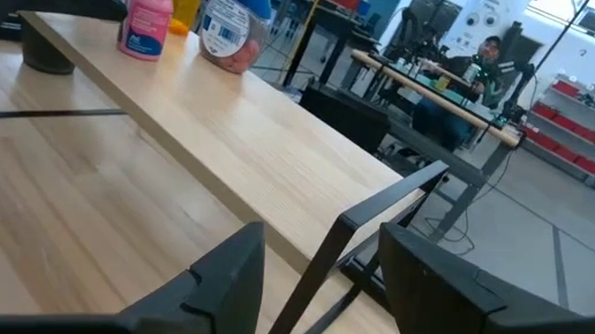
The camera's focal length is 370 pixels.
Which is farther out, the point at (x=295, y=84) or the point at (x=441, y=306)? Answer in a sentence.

Measured from the camera, the farther of the point at (x=295, y=84) and the point at (x=441, y=306) is the point at (x=295, y=84).

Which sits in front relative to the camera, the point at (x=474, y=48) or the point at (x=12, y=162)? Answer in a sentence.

Between the point at (x=474, y=48) and the point at (x=12, y=162), the lens is nearest to the point at (x=12, y=162).

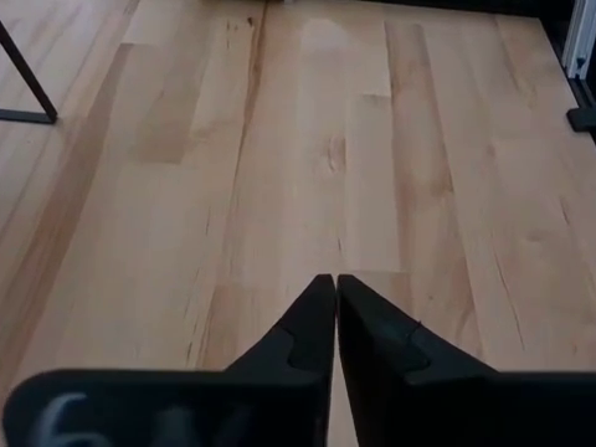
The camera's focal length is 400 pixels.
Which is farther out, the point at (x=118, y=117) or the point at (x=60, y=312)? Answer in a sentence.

Measured from the camera, the farther of the point at (x=118, y=117) and the point at (x=60, y=312) is the point at (x=118, y=117).

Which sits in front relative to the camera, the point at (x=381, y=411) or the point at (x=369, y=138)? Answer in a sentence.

Between the point at (x=381, y=411) and the point at (x=369, y=138), the lens is nearest to the point at (x=381, y=411).

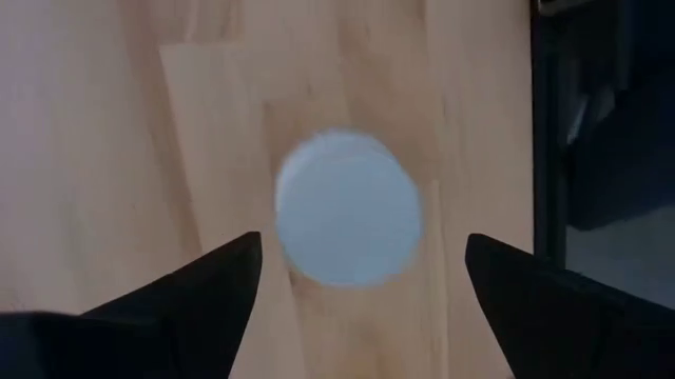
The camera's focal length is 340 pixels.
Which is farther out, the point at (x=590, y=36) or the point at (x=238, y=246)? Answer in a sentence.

Measured from the camera, the farther of the point at (x=590, y=36) and the point at (x=238, y=246) is the point at (x=590, y=36).

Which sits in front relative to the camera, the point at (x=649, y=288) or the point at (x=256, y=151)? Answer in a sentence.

Between the point at (x=649, y=288) and the point at (x=256, y=151), the lens is nearest to the point at (x=256, y=151).

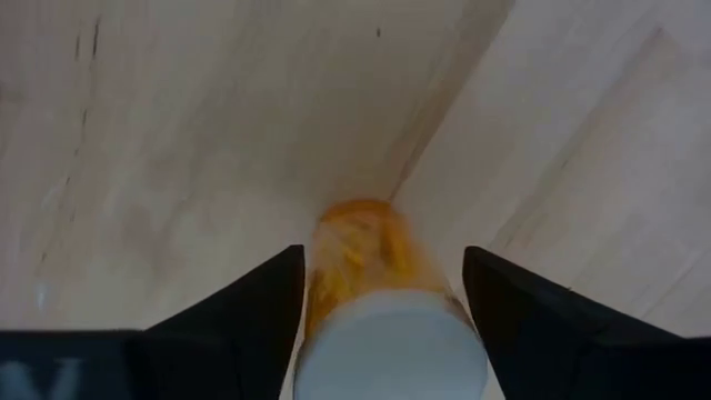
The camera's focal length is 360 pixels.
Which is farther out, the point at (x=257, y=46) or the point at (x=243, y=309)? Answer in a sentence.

Measured from the camera, the farther of the point at (x=257, y=46) and the point at (x=243, y=309) is the point at (x=257, y=46).

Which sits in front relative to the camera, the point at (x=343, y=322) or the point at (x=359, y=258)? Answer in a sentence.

Between the point at (x=343, y=322) and the point at (x=359, y=258), the lens is nearest to the point at (x=343, y=322).

